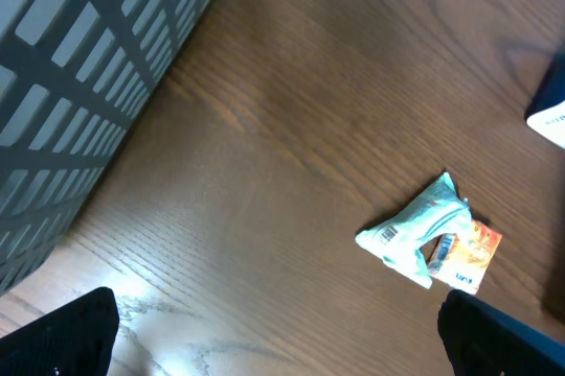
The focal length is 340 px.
[request] What sign is the orange packet seen at (460, 257)'s horizontal offset from centre if rightward counts as positive, positive or negative? Format: JSON
[reply] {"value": "positive"}
[request] Which direction of camera yaw, right or left, would bring the orange packet seen at (460, 257) closer to the middle of the image? Format: JSON
[reply] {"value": "right"}
